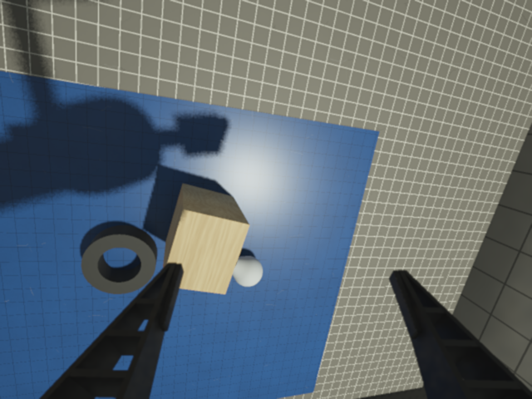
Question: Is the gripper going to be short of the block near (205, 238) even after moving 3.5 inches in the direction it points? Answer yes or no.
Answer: No.

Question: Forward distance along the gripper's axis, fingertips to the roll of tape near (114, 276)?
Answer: 2.8 inches.

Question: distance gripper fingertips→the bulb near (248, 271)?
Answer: 6.1 inches.

